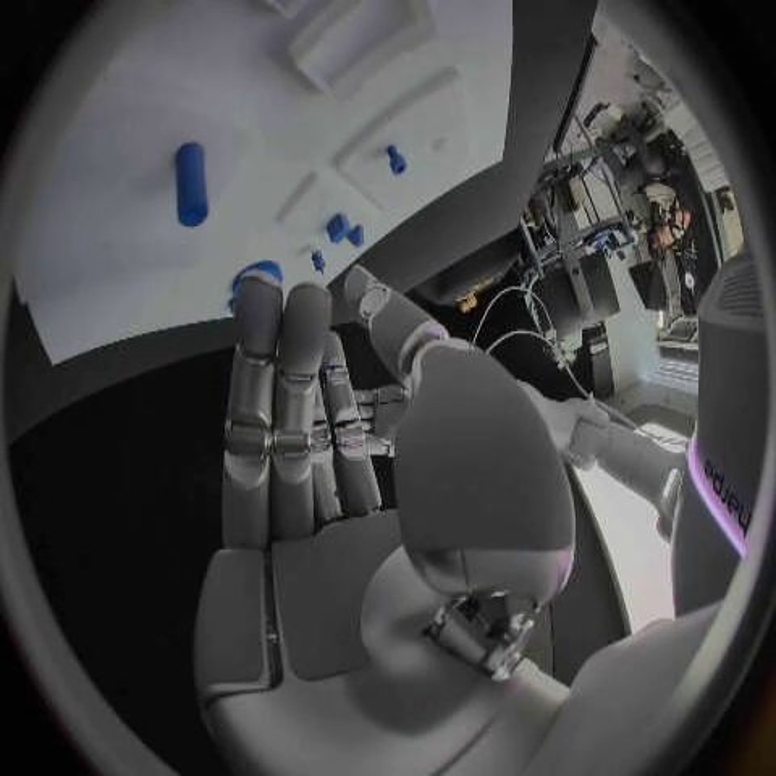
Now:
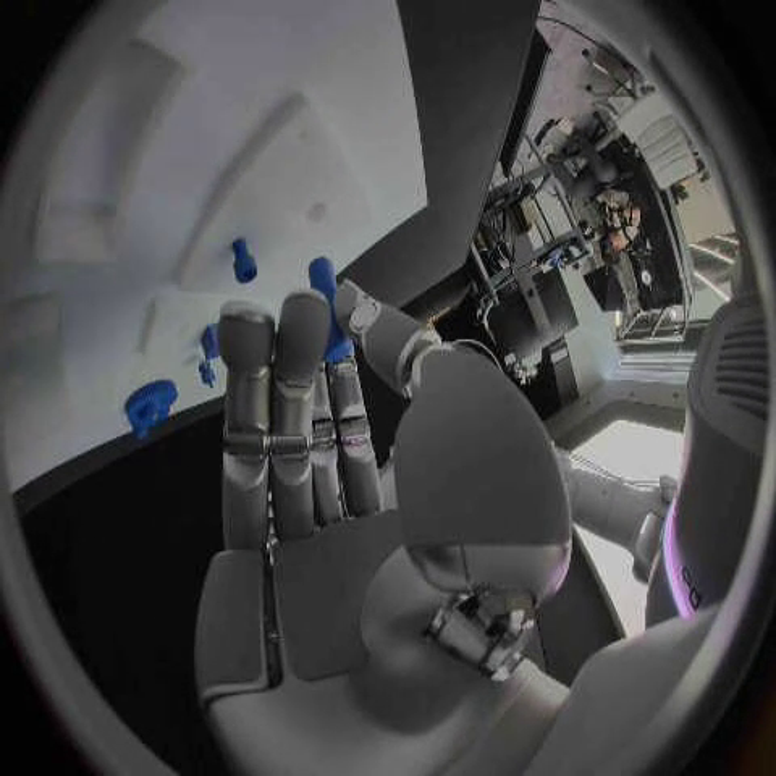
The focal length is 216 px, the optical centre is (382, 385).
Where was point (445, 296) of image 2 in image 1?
[489, 266]
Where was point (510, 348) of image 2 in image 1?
[551, 323]
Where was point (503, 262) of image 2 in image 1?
[549, 239]
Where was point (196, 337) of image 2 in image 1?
[324, 223]
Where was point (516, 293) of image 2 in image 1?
[561, 270]
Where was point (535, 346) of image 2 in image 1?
[576, 328]
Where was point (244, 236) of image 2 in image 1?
[395, 145]
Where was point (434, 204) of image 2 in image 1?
[505, 162]
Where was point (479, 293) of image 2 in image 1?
[524, 266]
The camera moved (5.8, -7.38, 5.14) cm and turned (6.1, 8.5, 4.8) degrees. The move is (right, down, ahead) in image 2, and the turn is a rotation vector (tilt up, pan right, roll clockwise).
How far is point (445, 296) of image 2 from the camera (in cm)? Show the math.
Match in image 1: (489, 266)
Lens distortion: too large to triangulate
Depth ≈ 124.7 cm
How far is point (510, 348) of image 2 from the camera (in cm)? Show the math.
Match in image 1: (551, 323)
Lens distortion: too large to triangulate
Depth ≈ 109.2 cm
